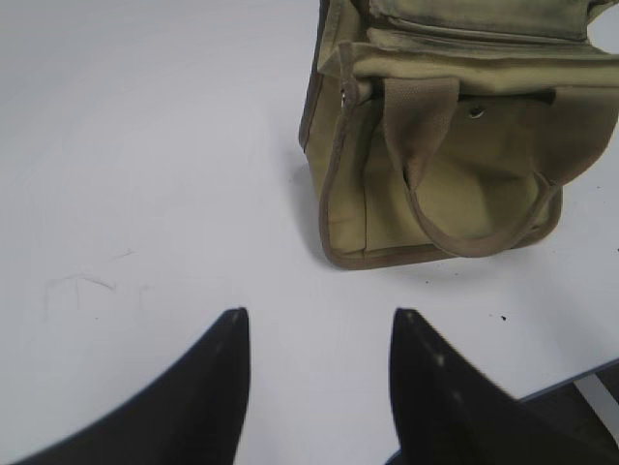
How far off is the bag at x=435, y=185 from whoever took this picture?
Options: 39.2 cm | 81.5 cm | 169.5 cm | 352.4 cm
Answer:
39.2 cm
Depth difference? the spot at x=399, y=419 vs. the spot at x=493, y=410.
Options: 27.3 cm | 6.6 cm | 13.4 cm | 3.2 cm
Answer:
3.2 cm
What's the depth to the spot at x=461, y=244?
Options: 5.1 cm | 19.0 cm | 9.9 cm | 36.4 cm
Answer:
36.4 cm
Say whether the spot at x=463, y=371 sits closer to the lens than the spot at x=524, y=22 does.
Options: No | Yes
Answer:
Yes
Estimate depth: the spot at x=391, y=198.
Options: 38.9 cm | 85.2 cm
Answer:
38.9 cm
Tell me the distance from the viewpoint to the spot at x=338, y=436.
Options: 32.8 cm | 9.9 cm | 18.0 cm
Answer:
32.8 cm
